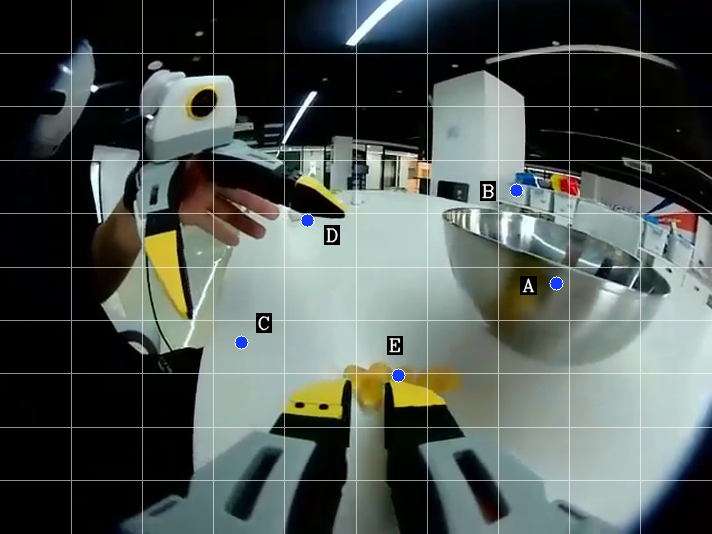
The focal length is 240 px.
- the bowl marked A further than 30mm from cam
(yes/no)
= Yes
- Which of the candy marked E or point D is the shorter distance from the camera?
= candy marked E
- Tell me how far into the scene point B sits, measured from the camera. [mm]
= 2140
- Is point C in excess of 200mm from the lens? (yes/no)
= No
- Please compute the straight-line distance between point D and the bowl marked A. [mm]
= 582
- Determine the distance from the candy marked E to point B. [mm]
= 2774
